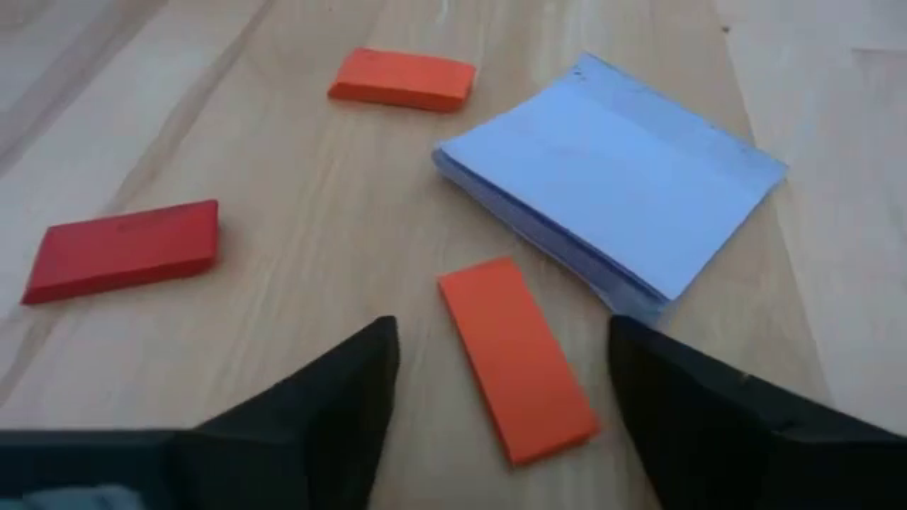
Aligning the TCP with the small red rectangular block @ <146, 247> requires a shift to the left.
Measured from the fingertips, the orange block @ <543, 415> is 28mm away.
